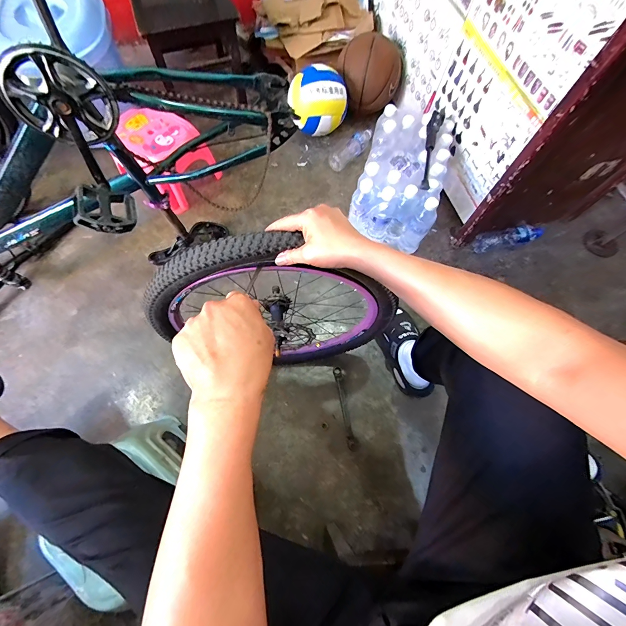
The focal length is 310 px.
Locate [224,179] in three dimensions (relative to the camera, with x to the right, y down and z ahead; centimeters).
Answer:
(-31.8, -47.7, 111.2)

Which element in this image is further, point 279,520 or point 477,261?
point 477,261

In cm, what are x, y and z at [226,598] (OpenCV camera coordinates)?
(-6.1, 20.0, 21.8)

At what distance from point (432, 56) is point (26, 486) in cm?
138.9

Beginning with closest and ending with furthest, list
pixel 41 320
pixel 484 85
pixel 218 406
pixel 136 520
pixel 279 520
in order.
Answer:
pixel 218 406 < pixel 136 520 < pixel 279 520 < pixel 484 85 < pixel 41 320

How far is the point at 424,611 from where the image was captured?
0.348 meters

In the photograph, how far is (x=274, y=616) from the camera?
0.411m

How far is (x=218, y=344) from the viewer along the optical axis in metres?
0.273

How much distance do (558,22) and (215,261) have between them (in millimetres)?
800

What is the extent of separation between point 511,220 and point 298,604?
1176 millimetres

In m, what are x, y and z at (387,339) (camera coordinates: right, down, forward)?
(0.206, 0.073, 0.860)

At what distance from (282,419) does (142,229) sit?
75.1 cm

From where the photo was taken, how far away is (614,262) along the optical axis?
1.016 meters

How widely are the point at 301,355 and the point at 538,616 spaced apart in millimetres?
666

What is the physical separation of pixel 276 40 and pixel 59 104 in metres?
0.959

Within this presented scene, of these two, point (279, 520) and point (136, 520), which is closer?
point (136, 520)

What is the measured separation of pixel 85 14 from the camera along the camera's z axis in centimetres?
87.1

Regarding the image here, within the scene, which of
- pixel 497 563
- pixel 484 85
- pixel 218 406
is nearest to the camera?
pixel 218 406

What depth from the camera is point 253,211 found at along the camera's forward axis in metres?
1.036

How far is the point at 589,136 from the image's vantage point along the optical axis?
0.715 m

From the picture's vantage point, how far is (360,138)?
1125 mm

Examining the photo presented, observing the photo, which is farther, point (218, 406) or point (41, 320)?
point (41, 320)

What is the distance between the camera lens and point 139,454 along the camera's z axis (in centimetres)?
58.4
